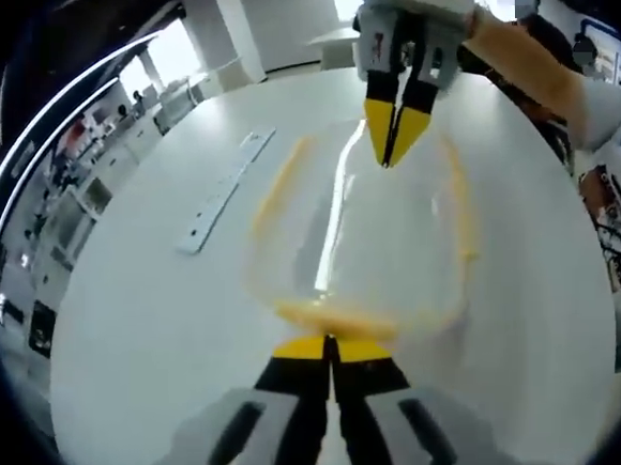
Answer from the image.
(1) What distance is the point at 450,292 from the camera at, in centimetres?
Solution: 16.1
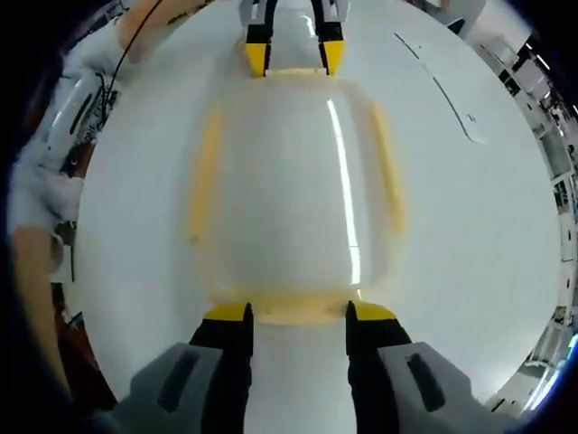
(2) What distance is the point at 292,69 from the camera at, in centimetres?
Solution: 16.5
